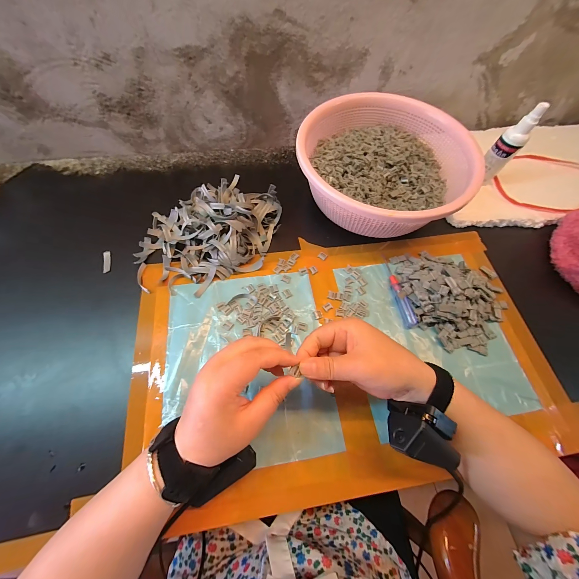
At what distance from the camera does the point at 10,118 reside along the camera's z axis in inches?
16.27

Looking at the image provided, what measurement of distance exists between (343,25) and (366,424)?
56.0cm

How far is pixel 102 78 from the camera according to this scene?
1.250 feet

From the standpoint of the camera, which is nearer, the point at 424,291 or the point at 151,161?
the point at 424,291

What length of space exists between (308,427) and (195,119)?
0.532 m

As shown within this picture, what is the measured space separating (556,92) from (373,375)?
2.241 ft

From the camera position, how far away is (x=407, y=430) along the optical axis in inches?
8.36

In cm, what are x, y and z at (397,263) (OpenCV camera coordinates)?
(17.4, -4.2, 40.1)

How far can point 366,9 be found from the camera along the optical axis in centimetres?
35.6

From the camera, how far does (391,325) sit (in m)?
0.361

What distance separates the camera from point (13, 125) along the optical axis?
423mm

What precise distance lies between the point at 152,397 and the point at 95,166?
450 millimetres

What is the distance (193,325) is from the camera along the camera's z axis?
1.142 feet

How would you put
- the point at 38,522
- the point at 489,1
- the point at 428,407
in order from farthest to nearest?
1. the point at 489,1
2. the point at 38,522
3. the point at 428,407

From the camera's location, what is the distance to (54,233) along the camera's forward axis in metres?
0.398

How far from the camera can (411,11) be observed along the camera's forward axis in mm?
361

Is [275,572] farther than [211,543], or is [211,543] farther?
[211,543]

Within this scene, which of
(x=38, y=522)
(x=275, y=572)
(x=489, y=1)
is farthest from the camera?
(x=489, y=1)

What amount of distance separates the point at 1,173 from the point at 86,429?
51.0cm

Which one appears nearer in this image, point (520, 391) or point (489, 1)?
point (520, 391)

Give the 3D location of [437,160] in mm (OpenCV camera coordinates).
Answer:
(261, -227, 437)

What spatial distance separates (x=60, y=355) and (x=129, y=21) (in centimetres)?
45.4

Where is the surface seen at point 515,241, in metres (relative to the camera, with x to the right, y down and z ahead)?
(0.404, -0.086, 0.444)
